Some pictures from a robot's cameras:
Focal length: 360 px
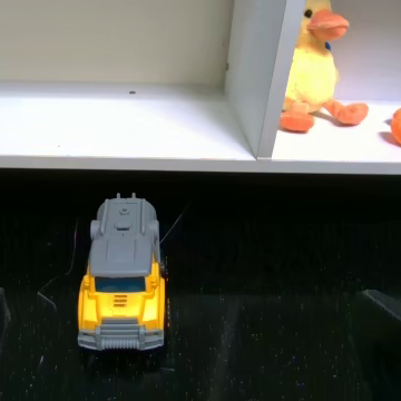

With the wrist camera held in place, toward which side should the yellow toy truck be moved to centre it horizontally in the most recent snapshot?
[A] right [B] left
A
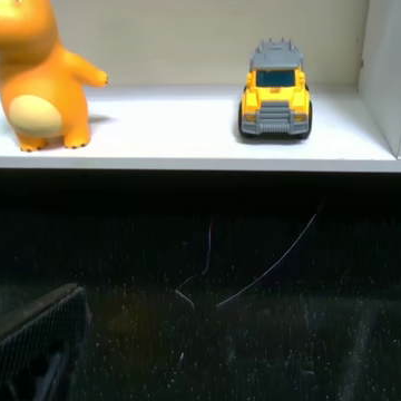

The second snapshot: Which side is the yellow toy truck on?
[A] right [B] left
A
